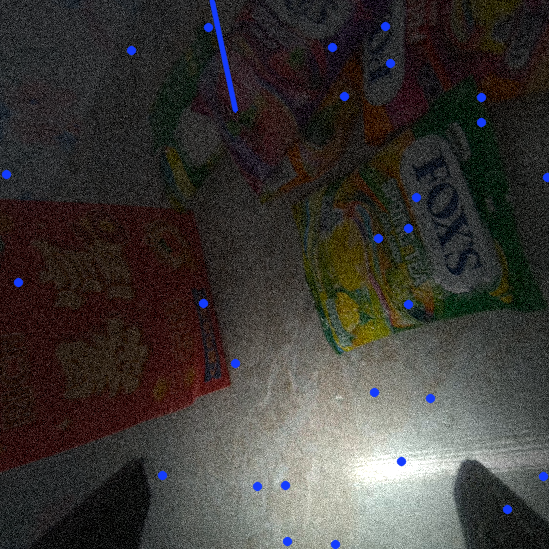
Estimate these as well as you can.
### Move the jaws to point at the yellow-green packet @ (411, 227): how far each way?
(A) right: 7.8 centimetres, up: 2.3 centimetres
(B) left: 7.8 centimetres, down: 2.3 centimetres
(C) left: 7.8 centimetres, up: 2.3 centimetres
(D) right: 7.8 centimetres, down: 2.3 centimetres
(A) right: 7.8 centimetres, up: 2.3 centimetres

